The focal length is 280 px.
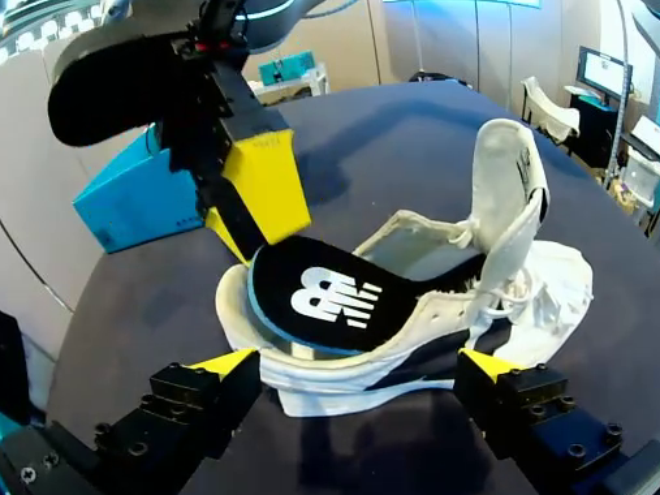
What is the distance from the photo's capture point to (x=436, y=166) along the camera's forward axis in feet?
1.287

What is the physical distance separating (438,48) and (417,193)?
6.564 feet

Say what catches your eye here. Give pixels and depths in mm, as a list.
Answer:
- shoe [518,300]: 122 mm

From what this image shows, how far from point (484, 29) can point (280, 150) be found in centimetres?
232.7

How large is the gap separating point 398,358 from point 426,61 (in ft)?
7.386

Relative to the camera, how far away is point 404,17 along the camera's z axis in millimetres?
1461

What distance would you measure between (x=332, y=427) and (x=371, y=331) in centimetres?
9.9

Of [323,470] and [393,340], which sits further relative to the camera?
[323,470]

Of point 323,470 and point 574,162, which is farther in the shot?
point 574,162

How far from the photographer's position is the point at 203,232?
0.396 m

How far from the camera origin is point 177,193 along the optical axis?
362mm

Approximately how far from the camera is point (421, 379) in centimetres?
15.1

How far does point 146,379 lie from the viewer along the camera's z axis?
0.762 ft

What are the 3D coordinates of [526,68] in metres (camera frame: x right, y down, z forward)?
(1.525, -1.466, 1.433)

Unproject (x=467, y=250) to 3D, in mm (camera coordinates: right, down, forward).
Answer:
(84, 2, 153)

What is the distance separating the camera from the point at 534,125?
143.8 centimetres

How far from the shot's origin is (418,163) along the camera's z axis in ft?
1.329

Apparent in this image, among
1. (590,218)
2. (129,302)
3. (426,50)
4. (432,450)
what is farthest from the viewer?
(426,50)
